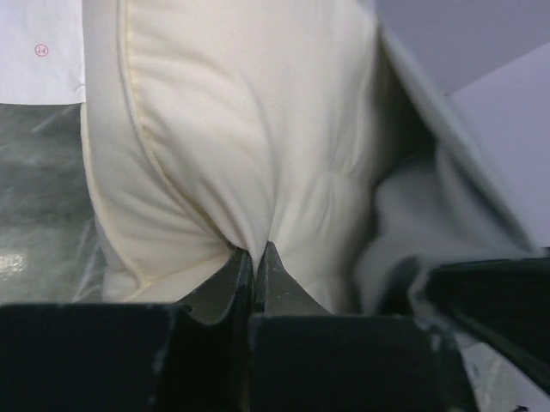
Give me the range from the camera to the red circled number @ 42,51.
Depth: 29.1 cm.
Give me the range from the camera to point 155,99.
Depth: 12.8 cm.
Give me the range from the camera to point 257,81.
Depth: 14.7 cm.
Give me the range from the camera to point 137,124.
Depth: 12.8 cm.
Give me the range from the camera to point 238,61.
Depth: 14.2 cm.
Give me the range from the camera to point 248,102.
Depth: 14.0 cm.
